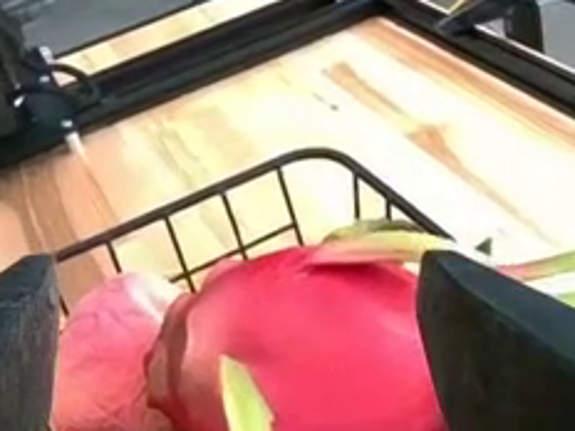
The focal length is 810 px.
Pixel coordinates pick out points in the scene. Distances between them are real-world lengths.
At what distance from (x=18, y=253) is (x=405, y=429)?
39.7 centimetres

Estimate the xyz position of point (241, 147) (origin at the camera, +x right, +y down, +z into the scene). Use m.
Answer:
(-0.037, -0.054, 0.625)

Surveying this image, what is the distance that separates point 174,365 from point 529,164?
1.136 ft

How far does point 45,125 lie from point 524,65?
390 millimetres

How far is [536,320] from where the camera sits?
87 millimetres

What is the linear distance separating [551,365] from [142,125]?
0.63 metres

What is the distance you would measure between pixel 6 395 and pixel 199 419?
0.19 meters

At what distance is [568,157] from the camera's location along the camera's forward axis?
541 millimetres

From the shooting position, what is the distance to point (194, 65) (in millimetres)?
733

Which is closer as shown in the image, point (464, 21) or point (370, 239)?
point (370, 239)

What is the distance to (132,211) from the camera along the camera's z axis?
22.92 inches

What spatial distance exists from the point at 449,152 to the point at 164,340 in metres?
0.34

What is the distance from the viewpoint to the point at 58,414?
30.9cm

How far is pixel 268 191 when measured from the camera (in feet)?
1.87

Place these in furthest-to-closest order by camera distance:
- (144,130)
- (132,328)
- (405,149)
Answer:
(144,130), (405,149), (132,328)

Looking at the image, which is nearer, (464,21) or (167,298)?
(167,298)

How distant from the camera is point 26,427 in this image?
0.09 m

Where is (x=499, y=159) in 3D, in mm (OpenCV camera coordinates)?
(138, -38, 555)

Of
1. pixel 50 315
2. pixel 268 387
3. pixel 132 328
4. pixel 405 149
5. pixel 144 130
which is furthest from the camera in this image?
pixel 144 130

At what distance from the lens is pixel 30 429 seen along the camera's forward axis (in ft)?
0.29

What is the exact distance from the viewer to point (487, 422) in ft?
0.31

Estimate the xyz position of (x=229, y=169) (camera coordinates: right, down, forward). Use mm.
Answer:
(-45, -35, 603)

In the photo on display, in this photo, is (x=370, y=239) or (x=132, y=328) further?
(x=132, y=328)
